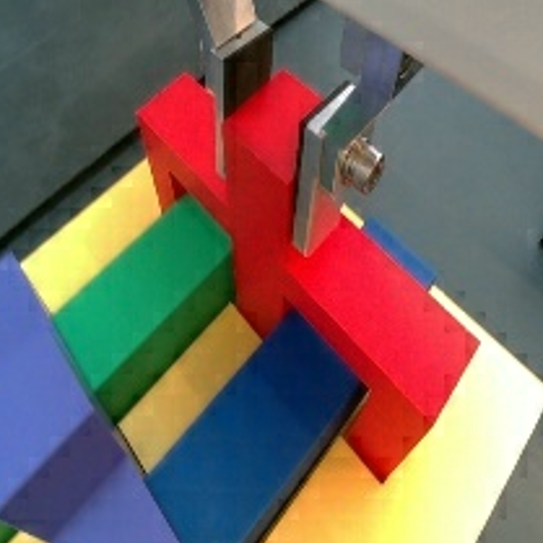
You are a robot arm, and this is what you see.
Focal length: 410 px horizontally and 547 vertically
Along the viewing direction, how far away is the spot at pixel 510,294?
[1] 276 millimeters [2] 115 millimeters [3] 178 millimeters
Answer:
1
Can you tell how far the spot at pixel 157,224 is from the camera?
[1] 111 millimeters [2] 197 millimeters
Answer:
2
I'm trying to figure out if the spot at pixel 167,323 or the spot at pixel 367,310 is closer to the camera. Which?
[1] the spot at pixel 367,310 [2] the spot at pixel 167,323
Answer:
1
